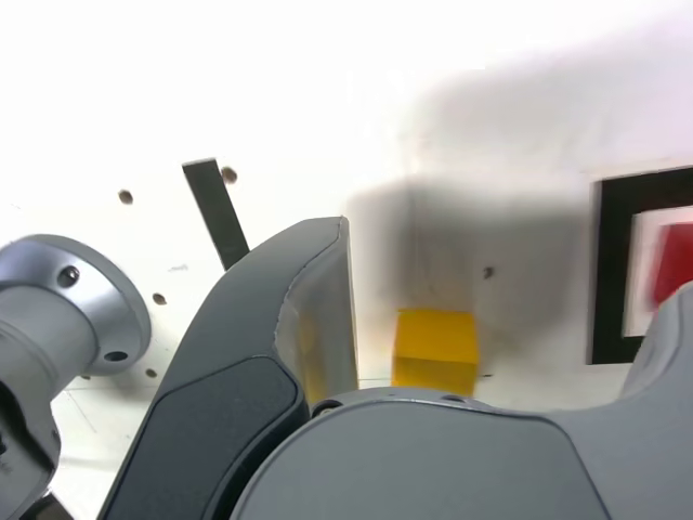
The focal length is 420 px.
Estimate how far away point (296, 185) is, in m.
0.209
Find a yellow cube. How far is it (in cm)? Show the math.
Pixel: (435, 349)
Endpoints: (394, 346), (478, 355)
Span in pixels = √((478 − 394)² + (355 − 346)²) = 84 px
Actual span ≈ 3.9 cm
Depth = focal length × actual span ÷ span in pixels = 420 × 3.9 ÷ 84 = 19.5 cm
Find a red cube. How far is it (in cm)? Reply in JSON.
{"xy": [677, 264], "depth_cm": 19.5}
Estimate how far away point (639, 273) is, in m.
0.200
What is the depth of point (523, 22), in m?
0.160
